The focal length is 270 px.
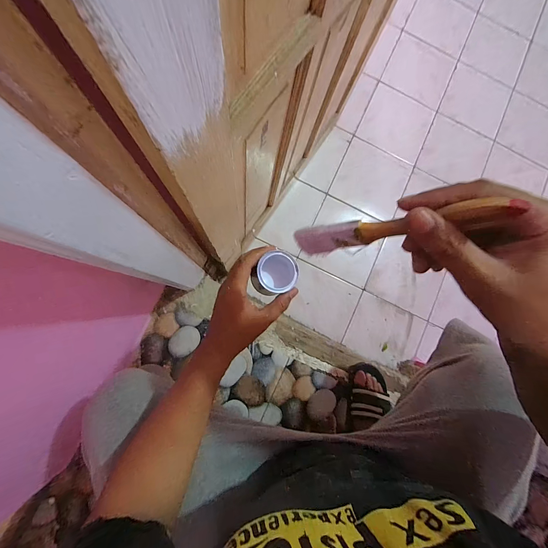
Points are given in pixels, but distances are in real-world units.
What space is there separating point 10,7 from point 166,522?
17.86 inches

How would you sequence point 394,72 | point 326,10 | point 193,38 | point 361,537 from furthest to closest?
point 394,72 → point 326,10 → point 361,537 → point 193,38

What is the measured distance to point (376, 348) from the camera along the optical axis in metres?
1.092

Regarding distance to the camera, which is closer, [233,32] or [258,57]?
[233,32]

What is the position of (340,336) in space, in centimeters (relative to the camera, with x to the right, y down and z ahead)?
(26.9, 25.1, 110.6)

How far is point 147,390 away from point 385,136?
131.9cm

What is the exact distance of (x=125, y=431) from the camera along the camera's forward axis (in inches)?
15.05

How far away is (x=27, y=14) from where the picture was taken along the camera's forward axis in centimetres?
12.6

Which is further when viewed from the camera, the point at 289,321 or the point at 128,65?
the point at 289,321

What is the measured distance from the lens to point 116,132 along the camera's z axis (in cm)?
21.3

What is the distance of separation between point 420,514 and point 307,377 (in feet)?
1.580

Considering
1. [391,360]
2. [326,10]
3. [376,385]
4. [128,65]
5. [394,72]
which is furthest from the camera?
[394,72]

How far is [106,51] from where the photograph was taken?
5.09 inches

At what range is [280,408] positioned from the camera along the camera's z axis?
71.8 cm

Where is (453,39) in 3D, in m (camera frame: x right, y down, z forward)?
(0.855, -1.115, 1.305)

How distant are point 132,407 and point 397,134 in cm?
137.2

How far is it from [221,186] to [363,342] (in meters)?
0.925

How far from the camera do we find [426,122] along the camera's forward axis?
3.946 feet

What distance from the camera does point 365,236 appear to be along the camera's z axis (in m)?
0.219

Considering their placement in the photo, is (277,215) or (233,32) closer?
(233,32)

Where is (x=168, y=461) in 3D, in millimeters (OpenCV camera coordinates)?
(-127, 226, 330)

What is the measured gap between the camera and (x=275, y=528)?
0.813ft

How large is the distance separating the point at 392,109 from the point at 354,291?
2.630 ft
